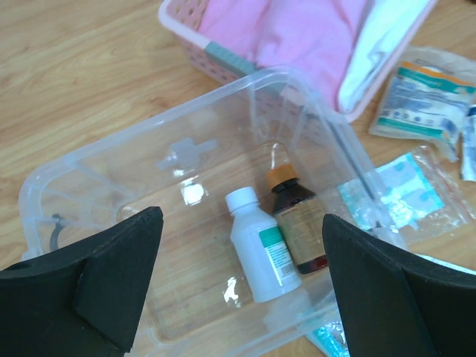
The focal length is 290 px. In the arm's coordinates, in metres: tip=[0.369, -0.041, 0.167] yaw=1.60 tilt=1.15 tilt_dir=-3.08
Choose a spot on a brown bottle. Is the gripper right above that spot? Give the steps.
Brown bottle: at (298, 210)
Where the gripper would land: (252, 236)
Offset right in the image ≈ 0.041 m
Offset up in the image ≈ 0.023 m
Image right, in the arm's axes = (cos(yaw), sin(yaw)) = (cos(1.60), sin(1.60)) = (-0.029, 1.000)
Image up, in the arm's axes = (-sin(yaw), cos(yaw)) = (-1.000, -0.029)
Move = offset right × image right + offset up × image up = 0.041 × (-0.029, 1.000) + 0.023 × (-1.000, -0.029) = (-0.024, 0.040) m
New position = tip + move = (0.369, -0.041) + (-0.024, 0.040) = (0.345, -0.001) m
Distance to move = √((-0.024)² + 0.040²) = 0.047 m
Lined up (within 0.02 m)? 0.047 ≥ 0.02, so no
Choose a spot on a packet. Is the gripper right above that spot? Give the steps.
Packet: at (430, 92)
Where the gripper would land: (252, 236)
Offset right in the image ≈ 0.185 m
Offset up in the image ≈ 0.153 m
Image right, in the arm's axes = (cos(yaw), sin(yaw)) = (cos(1.60), sin(1.60)) = (-0.029, 1.000)
Image up, in the arm's axes = (-sin(yaw), cos(yaw)) = (-1.000, -0.029)
Move = offset right × image right + offset up × image up = 0.185 × (-0.029, 1.000) + 0.153 × (-1.000, -0.029) = (-0.158, 0.181) m
New position = tip + move = (0.369, -0.041) + (-0.158, 0.181) = (0.211, 0.140) m
Distance to move = √((-0.158)² + 0.181²) = 0.240 m
Lined up (within 0.02 m)? 0.240 ≥ 0.02, so no
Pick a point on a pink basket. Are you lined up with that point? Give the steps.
Pink basket: at (179, 15)
Where the gripper would land: (252, 236)
Offset right in the image ≈ -0.075 m
Offset up in the image ≈ 0.215 m
Image right, in the arm's axes = (cos(yaw), sin(yaw)) = (cos(1.60), sin(1.60)) = (-0.029, 1.000)
Image up, in the arm's axes = (-sin(yaw), cos(yaw)) = (-1.000, -0.029)
Move = offset right × image right + offset up × image up = -0.075 × (-0.029, 1.000) + 0.215 × (-1.000, -0.029) = (-0.213, -0.081) m
New position = tip + move = (0.369, -0.041) + (-0.213, -0.081) = (0.156, -0.122) m
Distance to move = √((-0.213)² + (-0.081)²) = 0.228 m
Lined up (within 0.02 m)? 0.228 ≥ 0.02, so no
